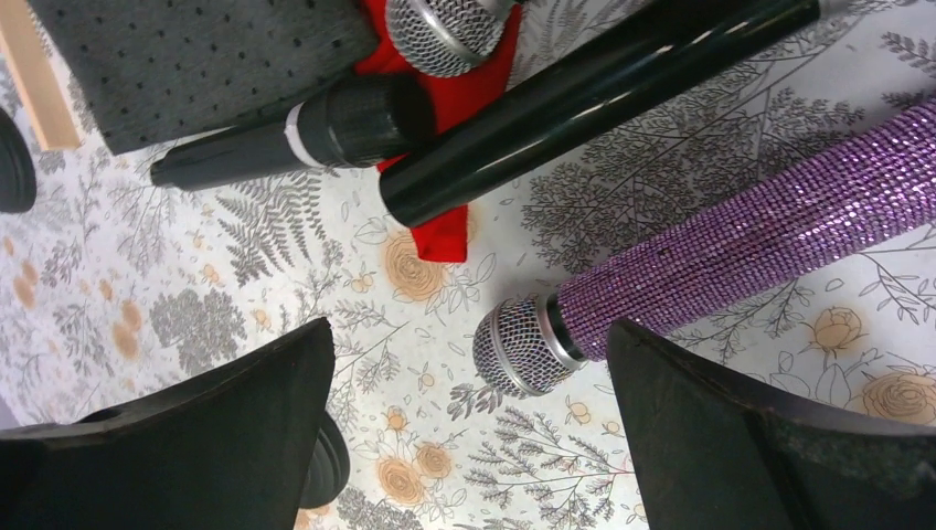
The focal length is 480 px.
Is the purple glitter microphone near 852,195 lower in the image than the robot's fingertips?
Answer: no
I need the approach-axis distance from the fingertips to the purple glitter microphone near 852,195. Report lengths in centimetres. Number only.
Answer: 4.1
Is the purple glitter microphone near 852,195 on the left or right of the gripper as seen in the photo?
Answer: right
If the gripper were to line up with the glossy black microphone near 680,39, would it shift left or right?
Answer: right
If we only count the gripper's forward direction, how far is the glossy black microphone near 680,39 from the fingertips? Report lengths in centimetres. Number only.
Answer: 8.7
